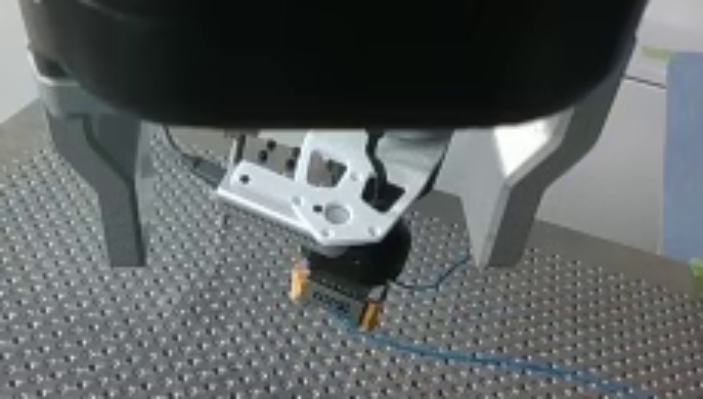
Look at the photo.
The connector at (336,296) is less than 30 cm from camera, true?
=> No
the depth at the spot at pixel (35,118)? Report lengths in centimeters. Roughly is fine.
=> 94
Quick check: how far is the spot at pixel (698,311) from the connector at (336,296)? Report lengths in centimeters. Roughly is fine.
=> 42
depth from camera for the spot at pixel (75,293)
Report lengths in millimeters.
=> 711
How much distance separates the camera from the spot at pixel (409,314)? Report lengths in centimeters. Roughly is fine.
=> 80
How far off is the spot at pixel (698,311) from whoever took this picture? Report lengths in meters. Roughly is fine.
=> 0.91
